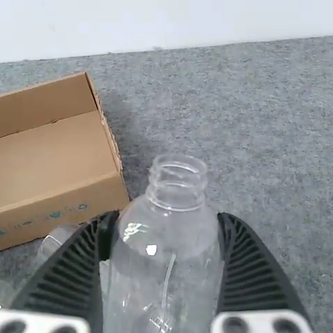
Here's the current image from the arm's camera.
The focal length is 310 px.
what is distance of the surface at (30, 236) to the camera
Report lengths in inches. Tell me briefly.
=> Depth: 12.4 inches.
Let me check the distance from the surface at (223, 62) to the surface at (239, 112). Report lengths in inches. Tell me briefly.
=> approx 4.3 inches
The surface at (315, 230) is how far from the surface at (76, 186)? Report lengths in inches. Tell me briefly.
=> It's about 8.9 inches.
Depth to the surface at (315, 230), please. Report lengths in inches. Tell me briefly.
=> The camera is 11.8 inches from the surface at (315, 230).
Compared with the surface at (76, 186), is the surface at (239, 112) farther from the camera?
=> Yes
Which one is closer to the lens, the surface at (217, 66) or the surface at (147, 145), in this image? Tell me briefly.
=> The surface at (147, 145) is nearer.
